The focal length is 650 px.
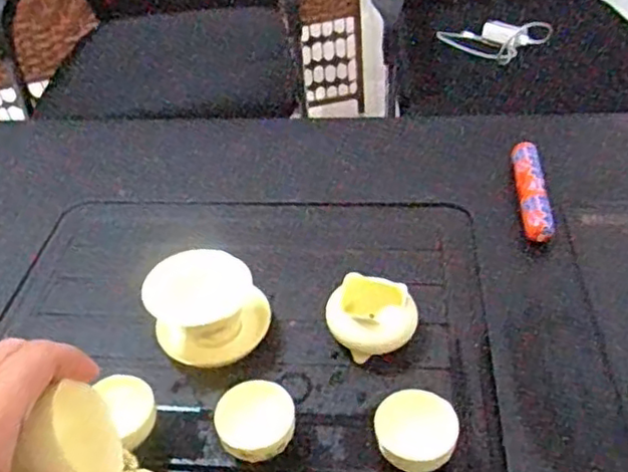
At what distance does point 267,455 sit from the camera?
48.3 cm

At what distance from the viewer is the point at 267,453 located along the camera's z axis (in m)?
0.484

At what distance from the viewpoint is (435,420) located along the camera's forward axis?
18.70 inches

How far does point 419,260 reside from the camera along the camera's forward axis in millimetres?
674

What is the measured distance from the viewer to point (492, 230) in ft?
2.301

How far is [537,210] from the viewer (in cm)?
67.4

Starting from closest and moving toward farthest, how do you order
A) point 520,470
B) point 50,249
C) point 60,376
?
point 60,376 < point 520,470 < point 50,249

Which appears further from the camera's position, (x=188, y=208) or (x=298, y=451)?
(x=188, y=208)

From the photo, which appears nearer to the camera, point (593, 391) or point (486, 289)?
point (593, 391)

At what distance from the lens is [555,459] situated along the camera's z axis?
49.8 centimetres

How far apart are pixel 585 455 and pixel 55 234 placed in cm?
57.8

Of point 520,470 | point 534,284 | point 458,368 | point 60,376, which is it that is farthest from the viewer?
point 534,284

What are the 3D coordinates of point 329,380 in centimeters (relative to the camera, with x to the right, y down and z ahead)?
(1.3, 12.4, 56.2)

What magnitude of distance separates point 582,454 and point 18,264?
1.911 ft

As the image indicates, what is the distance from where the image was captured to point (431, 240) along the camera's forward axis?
2.294 feet

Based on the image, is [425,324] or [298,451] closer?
[298,451]

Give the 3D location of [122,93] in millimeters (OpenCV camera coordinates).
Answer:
(-351, -261, 1200)

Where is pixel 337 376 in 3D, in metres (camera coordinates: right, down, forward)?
(0.020, 0.121, 0.565)

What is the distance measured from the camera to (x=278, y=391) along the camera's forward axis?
0.508 meters

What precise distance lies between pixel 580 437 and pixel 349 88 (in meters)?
1.522

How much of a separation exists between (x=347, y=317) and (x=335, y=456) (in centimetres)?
12.0

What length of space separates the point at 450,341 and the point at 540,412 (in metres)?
0.098

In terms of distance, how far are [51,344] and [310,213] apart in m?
0.472
